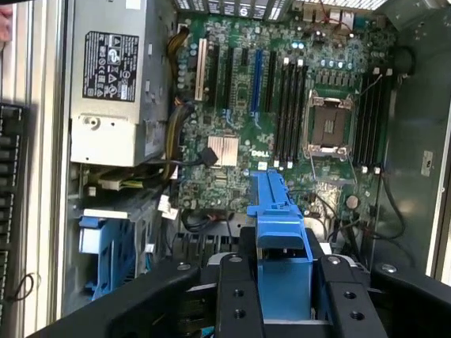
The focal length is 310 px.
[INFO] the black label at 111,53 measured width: 0.050 metres.
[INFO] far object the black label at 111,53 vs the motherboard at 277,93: The motherboard.
